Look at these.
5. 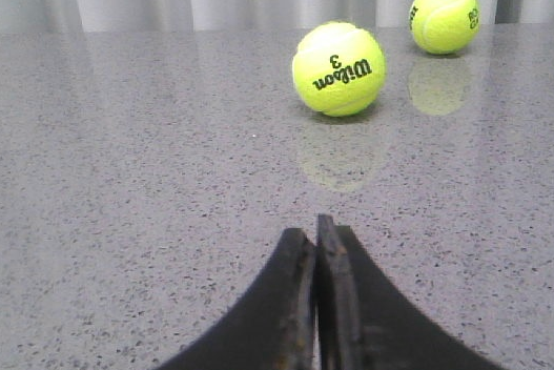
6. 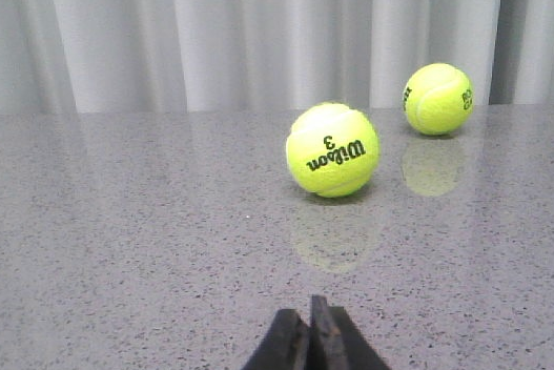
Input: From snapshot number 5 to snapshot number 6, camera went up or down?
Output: up
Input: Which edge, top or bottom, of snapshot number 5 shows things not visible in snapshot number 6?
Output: bottom
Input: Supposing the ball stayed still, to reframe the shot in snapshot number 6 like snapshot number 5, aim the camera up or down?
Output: down
